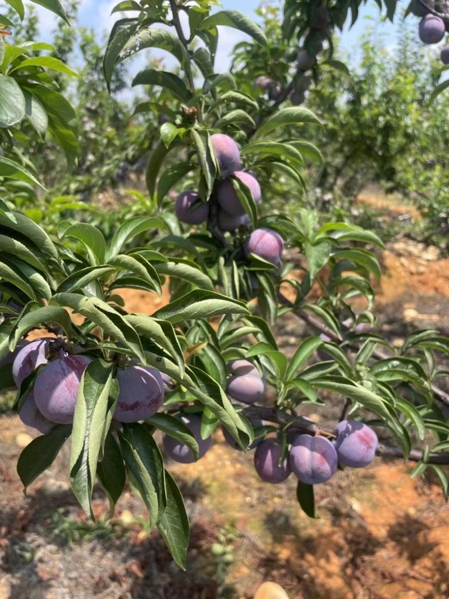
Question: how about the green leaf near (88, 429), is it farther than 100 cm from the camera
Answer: no

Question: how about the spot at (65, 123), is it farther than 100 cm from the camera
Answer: no

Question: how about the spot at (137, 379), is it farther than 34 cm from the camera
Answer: yes

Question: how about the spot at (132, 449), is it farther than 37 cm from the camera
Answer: yes

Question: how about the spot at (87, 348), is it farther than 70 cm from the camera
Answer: no

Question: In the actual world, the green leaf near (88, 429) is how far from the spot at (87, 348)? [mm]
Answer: 90 mm

